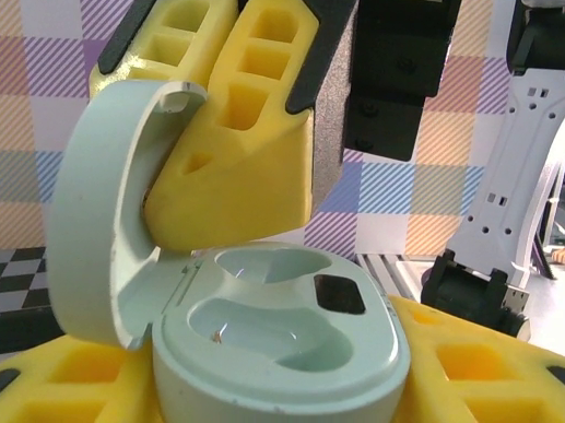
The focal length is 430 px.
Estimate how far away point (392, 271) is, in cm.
68.2
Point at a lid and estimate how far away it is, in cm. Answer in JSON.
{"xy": [104, 270], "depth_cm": 6.0}
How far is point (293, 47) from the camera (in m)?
0.09
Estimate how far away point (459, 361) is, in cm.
7.7
